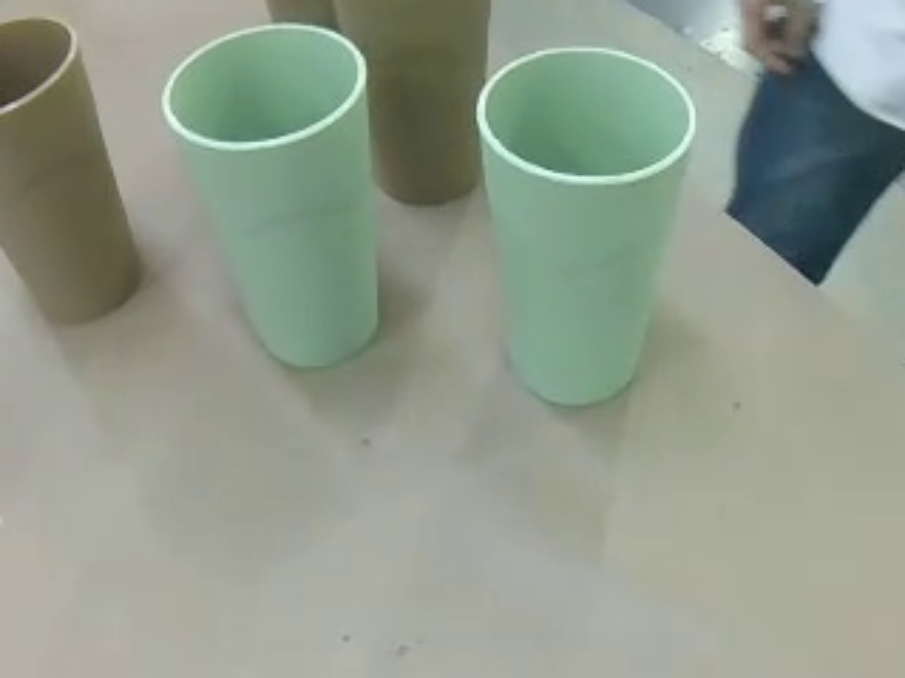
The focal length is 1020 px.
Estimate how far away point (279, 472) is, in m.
0.497
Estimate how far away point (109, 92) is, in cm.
67.3
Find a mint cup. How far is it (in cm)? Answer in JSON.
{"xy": [588, 129], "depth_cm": 43.9}
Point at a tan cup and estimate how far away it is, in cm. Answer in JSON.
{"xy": [32, 143], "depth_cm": 43.8}
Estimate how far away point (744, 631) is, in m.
0.440
